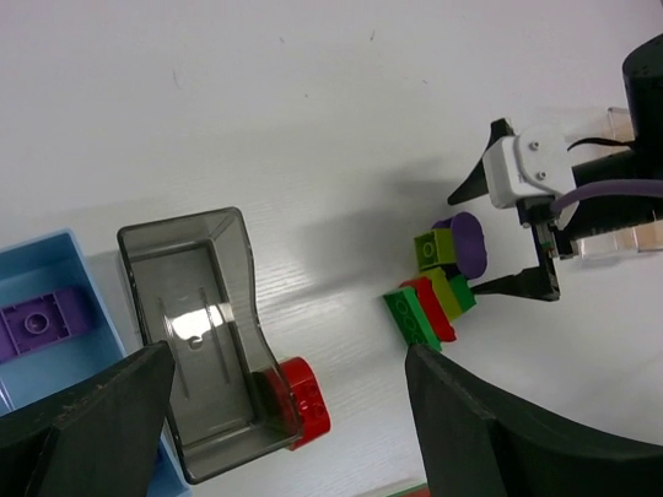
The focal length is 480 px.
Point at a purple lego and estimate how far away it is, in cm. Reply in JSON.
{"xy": [14, 330], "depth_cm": 29.1}
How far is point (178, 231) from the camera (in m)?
0.325
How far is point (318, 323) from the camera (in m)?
0.403
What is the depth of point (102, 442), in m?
0.102
